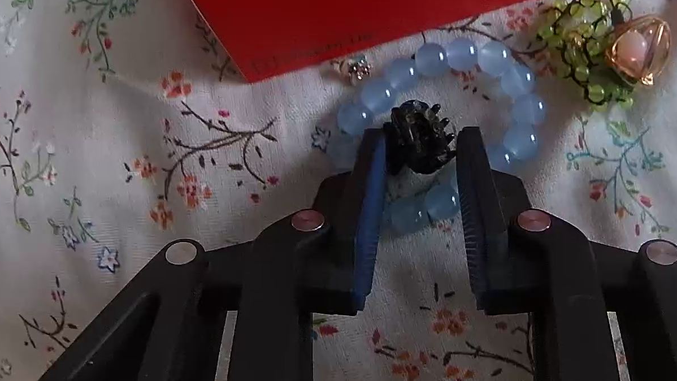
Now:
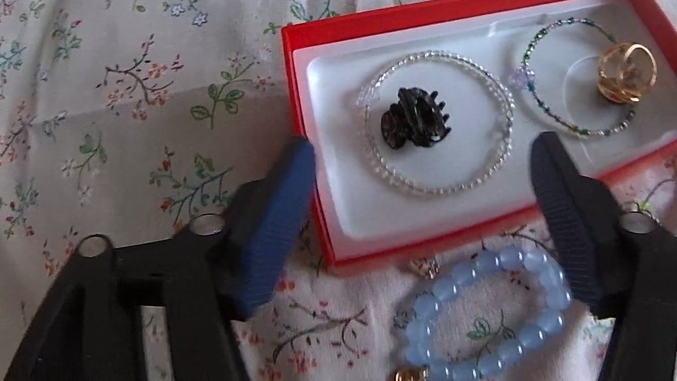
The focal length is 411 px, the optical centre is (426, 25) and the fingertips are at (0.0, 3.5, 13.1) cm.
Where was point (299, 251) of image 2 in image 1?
[203, 53]
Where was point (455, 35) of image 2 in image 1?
out of view
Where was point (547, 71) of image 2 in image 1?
out of view
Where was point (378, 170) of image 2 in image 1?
out of view
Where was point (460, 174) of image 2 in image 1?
out of view
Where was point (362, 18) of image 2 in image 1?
out of view
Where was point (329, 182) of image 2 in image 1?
out of view
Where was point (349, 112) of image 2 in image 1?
out of view
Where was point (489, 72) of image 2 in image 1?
out of view
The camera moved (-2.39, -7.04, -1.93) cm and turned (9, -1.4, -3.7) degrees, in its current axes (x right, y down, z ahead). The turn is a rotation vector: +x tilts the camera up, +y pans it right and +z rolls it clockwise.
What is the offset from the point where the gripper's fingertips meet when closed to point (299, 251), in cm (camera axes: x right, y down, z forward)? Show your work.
Same point in image 1: (203, 53)
Lens distortion: too large to triangulate
Depth ≈ 14.9 cm
Right of the camera ≈ -5.4 cm
Down from the camera ≈ 9.6 cm
Offset = (right, down, depth) - fingertips = (-5.4, 9.6, 14.9) - (0.0, 3.5, 13.1) = (-5.4, 6.1, 1.8) cm
Between the fingers? no
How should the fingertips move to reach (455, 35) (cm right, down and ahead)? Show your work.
Same point in image 1: out of view, so can't triangulate
Depth ≈ 18.0 cm
Right of the camera = (x - centre x) · depth / focal length = (455 - 426) · 18.0 / 411 = 1.3 cm
Down from the camera = (y - centre y) · depth / focal length = (35 - 25) · 18.0 / 411 = 0.4 cm
Offset = (right, down, depth) - fingertips = (1.3, 0.4, 18.0) - (0.0, 3.5, 13.1) = (1.3, -3.1, 4.9) cm
Between the fingers? no
